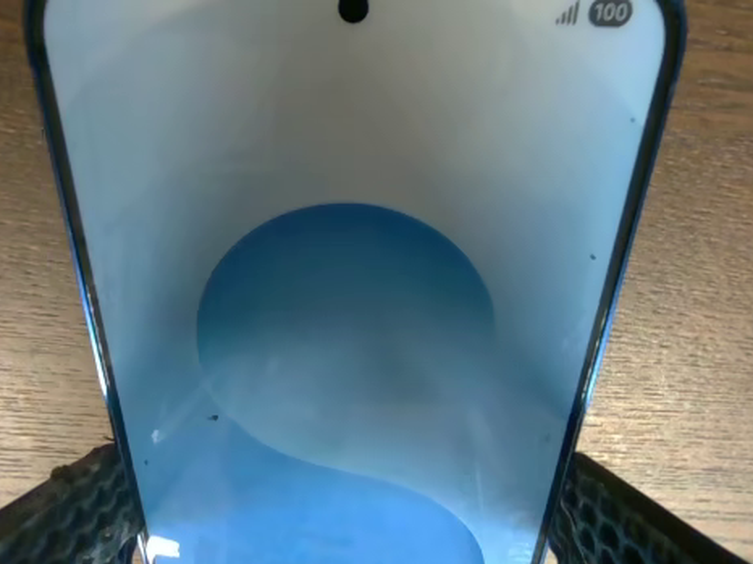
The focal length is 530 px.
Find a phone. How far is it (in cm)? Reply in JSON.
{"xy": [356, 167], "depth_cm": 6.7}
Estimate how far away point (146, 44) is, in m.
0.06
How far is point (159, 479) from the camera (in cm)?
8.8
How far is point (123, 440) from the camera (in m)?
0.09
